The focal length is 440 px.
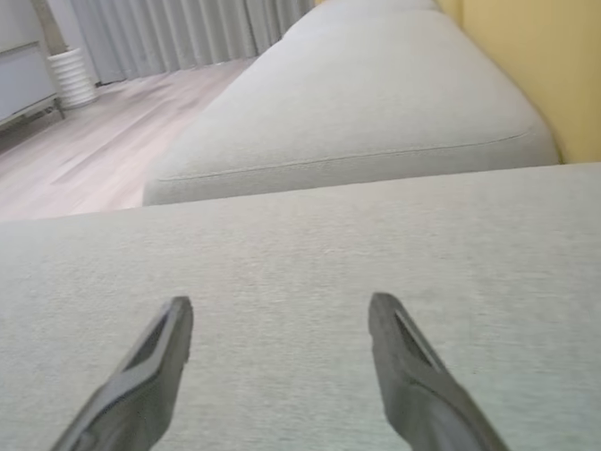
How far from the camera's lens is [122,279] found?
0.989 feet

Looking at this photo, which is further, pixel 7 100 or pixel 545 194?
pixel 7 100

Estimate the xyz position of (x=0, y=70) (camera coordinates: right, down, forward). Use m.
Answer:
(-1.708, -0.886, 2.488)

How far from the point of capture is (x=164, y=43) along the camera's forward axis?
372.8 cm

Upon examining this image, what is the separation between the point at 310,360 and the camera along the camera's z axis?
204 millimetres

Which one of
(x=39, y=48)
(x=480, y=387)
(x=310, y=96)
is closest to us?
(x=480, y=387)

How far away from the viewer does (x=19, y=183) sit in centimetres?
188.4

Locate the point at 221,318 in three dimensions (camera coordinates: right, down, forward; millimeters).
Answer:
(-45, 52, 242)

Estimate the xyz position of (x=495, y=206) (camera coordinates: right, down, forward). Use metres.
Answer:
(0.130, -0.012, 0.306)

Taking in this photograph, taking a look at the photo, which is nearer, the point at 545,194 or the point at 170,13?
the point at 545,194

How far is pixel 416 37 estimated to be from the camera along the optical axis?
989 millimetres

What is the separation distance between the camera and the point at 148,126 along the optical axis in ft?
7.570

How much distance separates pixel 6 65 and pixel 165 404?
10.227 feet

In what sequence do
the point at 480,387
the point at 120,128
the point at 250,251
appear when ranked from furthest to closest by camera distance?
the point at 120,128, the point at 250,251, the point at 480,387

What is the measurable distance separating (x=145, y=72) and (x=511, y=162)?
12.704 feet

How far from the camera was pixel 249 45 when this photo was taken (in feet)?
12.020

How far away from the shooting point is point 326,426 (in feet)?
0.564

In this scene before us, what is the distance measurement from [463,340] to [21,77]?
3.141 meters

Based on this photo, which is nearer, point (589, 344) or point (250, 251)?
point (589, 344)

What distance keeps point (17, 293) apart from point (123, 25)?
3.980m

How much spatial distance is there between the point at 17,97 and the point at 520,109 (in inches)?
112.66

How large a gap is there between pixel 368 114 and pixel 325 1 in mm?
2066

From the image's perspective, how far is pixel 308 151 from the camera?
579 millimetres
